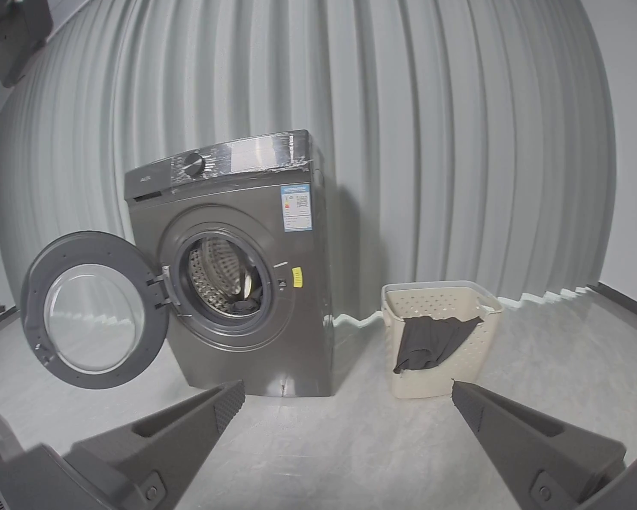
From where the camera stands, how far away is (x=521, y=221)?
3.225 feet

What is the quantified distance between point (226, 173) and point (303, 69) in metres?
0.77

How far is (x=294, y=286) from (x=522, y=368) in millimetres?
1010

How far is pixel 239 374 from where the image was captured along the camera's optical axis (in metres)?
0.71

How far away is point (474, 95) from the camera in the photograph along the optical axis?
2.728 feet

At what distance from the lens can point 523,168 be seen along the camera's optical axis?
0.90 metres

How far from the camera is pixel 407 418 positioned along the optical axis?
0.58 meters

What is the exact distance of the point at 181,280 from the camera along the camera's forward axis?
0.65m

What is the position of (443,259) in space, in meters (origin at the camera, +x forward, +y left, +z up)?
(1.073, -0.660, -0.015)

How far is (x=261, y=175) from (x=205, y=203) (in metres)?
0.17

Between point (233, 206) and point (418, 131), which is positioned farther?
point (418, 131)

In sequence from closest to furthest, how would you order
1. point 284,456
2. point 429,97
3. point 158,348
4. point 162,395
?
point 284,456, point 158,348, point 162,395, point 429,97

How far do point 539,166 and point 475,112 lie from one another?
497 millimetres

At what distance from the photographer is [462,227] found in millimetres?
1036

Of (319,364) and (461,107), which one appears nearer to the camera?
(319,364)

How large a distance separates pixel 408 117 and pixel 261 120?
2.276 ft

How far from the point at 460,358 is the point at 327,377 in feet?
1.46

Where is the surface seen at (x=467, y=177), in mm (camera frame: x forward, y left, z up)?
(965, -748, 414)

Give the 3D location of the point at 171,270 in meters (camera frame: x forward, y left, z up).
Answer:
(0.639, 0.461, -0.042)

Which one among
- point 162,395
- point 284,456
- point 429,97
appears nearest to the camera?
point 284,456

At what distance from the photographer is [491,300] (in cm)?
61.9

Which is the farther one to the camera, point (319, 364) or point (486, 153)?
point (486, 153)

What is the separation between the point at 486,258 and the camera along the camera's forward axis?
1069mm
